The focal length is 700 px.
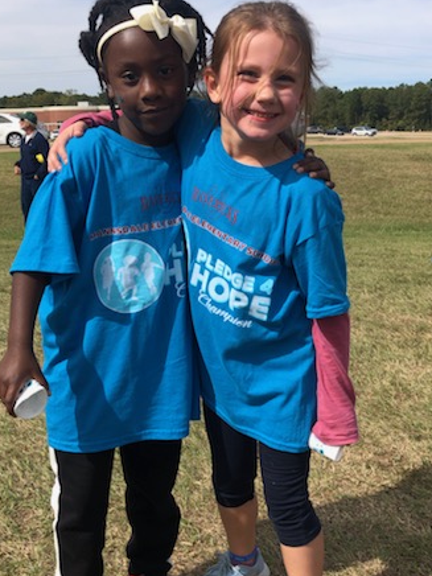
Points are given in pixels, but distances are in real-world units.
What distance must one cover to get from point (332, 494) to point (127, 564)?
877 mm

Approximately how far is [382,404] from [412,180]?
13.2m

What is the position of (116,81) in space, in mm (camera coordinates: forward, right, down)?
(1772, -251, -524)

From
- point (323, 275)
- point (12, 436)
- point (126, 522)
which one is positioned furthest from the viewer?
point (12, 436)

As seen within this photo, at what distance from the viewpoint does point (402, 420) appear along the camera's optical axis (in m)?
3.36

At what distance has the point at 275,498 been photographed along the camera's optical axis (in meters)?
1.90

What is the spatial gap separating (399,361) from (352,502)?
4.91 feet

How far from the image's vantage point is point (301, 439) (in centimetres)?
183

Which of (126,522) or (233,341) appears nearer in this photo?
(233,341)

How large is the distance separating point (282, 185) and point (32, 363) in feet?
2.45

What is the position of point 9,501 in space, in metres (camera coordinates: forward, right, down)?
(2.72, -0.80, 0.83)

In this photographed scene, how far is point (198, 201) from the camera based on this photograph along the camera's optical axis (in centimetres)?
181

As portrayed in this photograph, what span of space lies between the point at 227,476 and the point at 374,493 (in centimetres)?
98

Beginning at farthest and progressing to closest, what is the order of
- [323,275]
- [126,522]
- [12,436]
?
[12,436]
[126,522]
[323,275]

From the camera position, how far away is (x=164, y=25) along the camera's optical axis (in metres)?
1.69

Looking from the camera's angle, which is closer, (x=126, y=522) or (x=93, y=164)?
(x=93, y=164)

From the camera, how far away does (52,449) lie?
6.25ft

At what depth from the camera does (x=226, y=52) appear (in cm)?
174

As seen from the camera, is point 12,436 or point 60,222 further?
point 12,436

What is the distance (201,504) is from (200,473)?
21 centimetres

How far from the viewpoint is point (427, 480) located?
286 cm

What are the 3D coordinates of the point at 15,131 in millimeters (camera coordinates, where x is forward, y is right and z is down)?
(24411, -6994, -5457)

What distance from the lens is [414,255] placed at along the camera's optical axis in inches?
328
